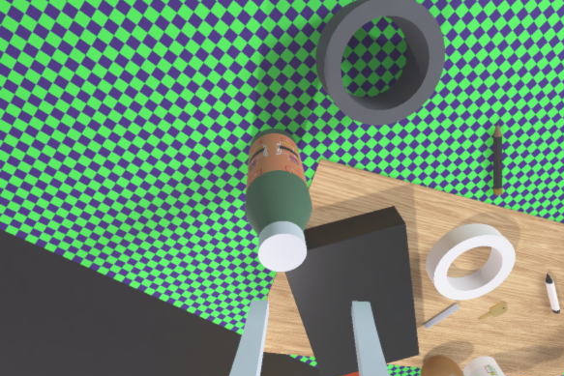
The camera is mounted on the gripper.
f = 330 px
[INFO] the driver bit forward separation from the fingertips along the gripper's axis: 9.9 in
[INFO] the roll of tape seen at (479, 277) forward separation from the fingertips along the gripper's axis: 9.9 in
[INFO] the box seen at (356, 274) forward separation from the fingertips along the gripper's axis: 7.8 in
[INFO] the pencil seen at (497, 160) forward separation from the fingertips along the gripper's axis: 9.9 in
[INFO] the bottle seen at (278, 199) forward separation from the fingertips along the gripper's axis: 3.8 in
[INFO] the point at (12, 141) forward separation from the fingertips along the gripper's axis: 7.5 in
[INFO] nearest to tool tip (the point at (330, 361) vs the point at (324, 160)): the point at (324, 160)
